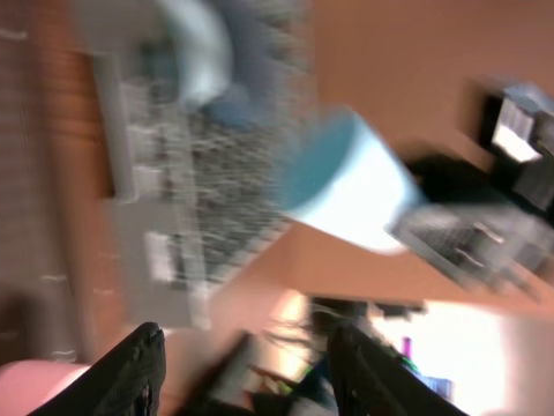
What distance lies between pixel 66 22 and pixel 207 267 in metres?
0.351

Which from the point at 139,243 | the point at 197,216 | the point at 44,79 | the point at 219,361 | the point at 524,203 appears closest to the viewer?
the point at 524,203

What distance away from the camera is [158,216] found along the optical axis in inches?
14.80

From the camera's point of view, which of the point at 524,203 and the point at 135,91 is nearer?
the point at 524,203

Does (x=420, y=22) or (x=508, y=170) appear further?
(x=420, y=22)

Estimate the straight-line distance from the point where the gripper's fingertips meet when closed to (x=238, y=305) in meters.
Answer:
0.630

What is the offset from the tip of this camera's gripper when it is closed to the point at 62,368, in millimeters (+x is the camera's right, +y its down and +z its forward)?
(-156, 90, 179)

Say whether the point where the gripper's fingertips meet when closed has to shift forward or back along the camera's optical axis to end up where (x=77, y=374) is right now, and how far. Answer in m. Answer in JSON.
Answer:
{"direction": "forward", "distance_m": 0.166}

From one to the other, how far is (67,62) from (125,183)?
12.8cm

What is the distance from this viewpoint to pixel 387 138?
895 millimetres

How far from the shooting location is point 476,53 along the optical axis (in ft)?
2.611

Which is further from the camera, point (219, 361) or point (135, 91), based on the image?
point (219, 361)

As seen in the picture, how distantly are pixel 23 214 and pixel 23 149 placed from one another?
5.6 centimetres

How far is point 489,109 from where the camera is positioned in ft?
0.915

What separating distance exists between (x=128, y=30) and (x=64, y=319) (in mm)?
280

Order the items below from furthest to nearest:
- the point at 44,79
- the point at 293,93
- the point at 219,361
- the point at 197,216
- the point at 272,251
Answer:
the point at 272,251
the point at 293,93
the point at 219,361
the point at 197,216
the point at 44,79

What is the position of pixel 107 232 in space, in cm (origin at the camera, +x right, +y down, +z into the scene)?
(-18.6, 2.7, 39.6)

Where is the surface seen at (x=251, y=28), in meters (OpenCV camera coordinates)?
(-0.036, -0.243, 0.505)

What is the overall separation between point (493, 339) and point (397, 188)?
8.108ft

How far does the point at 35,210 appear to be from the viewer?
0.311 metres

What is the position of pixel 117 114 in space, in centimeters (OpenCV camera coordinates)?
(-16.0, -9.3, 36.0)

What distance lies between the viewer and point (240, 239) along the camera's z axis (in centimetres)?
63.9

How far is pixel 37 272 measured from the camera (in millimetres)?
313

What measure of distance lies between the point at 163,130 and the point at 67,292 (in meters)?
0.182

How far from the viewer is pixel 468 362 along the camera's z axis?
7.722 feet

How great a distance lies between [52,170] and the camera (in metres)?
0.329

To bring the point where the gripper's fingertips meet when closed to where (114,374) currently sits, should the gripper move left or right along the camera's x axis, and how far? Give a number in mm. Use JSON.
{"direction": "left", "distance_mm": 19}
